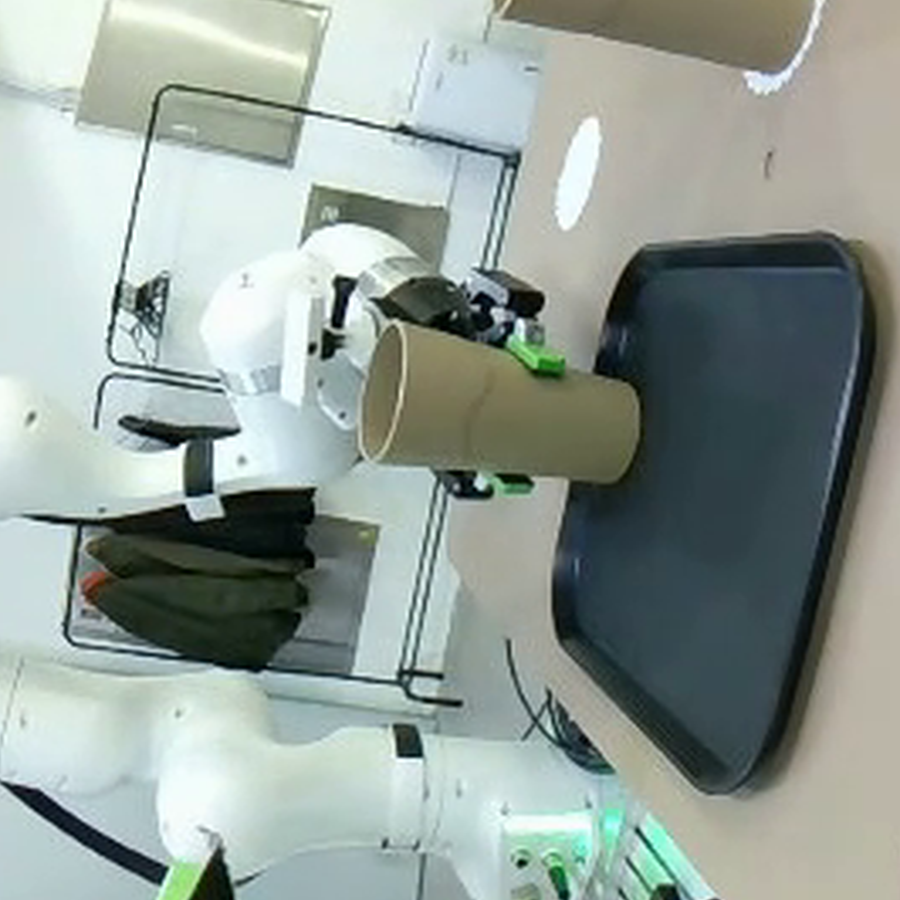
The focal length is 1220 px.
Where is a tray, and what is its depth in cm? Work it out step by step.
Pixel: (691, 563)
Edge pixels: (653, 744), (761, 238)
Apparent size = √((761 - 653)² + (744 - 238)²) = 517 px
True size ≈ 26.6 cm
Depth = focal length × true size / apparent size = 1220 × 26.6 / 517 = 62.8 cm
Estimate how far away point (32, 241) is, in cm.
406.2
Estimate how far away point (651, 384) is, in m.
0.747
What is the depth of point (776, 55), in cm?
61.5
